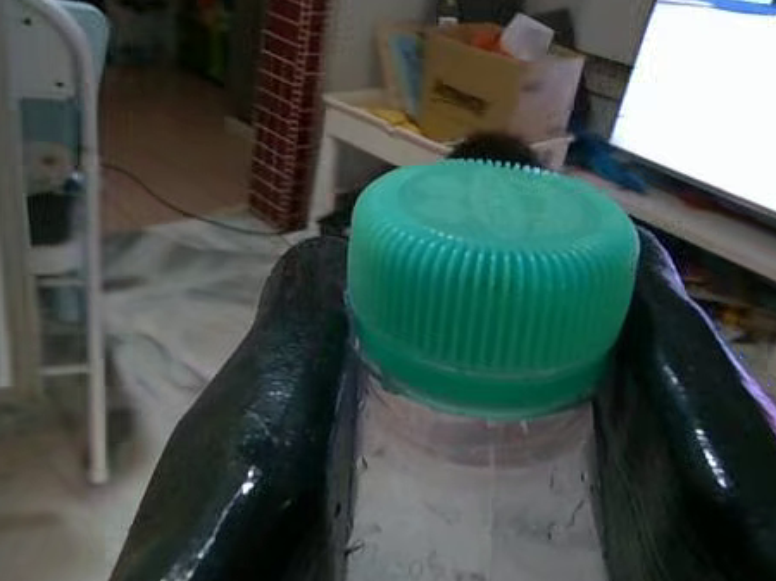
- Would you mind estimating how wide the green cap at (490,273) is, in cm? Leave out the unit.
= 2.8
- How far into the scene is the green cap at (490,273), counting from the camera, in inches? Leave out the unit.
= 2.5
